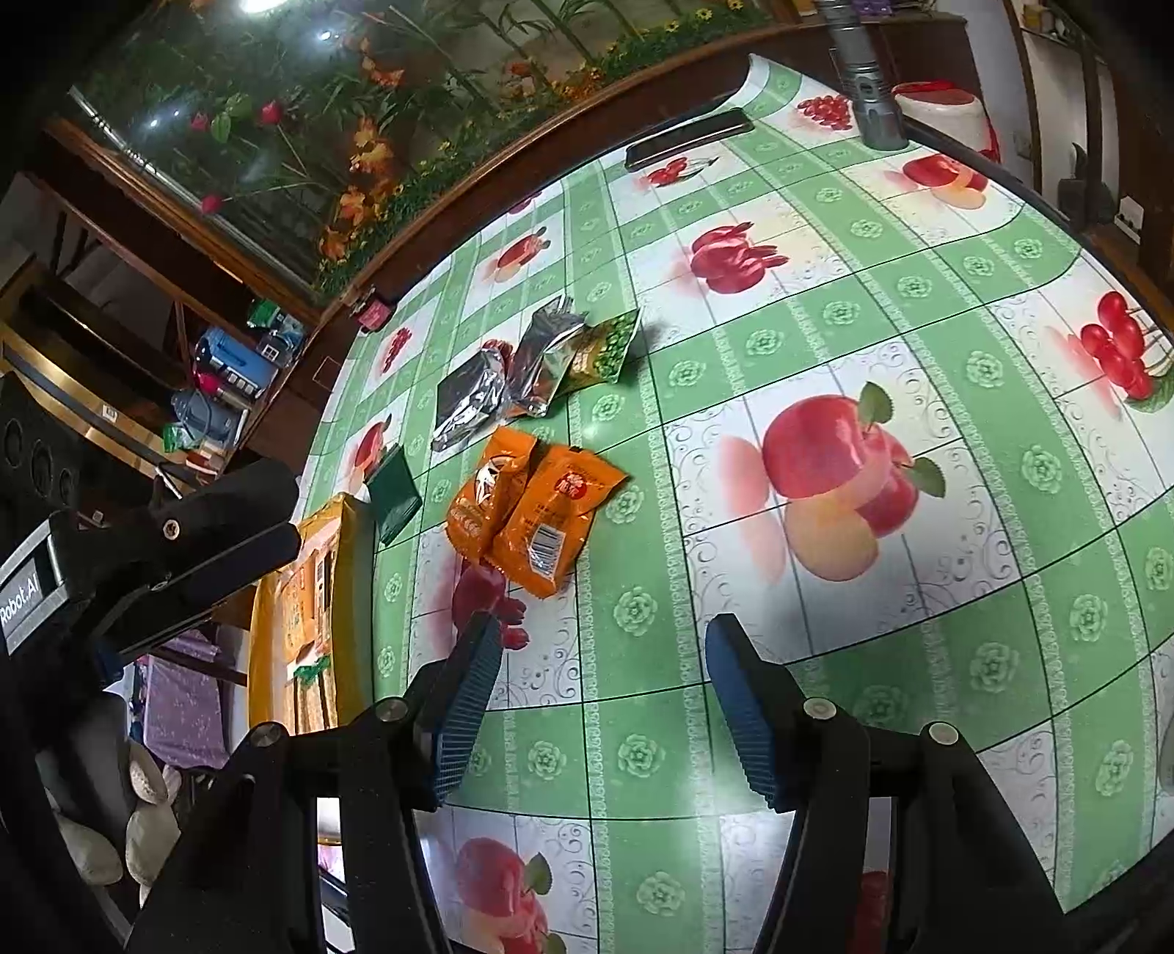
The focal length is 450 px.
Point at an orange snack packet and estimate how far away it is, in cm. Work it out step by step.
Location: (548, 528)
Opposite edges: (515, 582), (593, 453)
Size in pixels = √((593 − 515)² + (582 − 453)²) = 151 px
Physical size ≈ 8.0 cm
Distance from the camera = focal length × physical size / size in pixels = 450 × 8.0 / 151 = 23.8 cm
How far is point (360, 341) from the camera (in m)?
0.648
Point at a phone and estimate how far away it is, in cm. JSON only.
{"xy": [715, 127], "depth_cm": 36.9}
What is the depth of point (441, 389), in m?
0.354
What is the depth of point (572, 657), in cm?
21.4
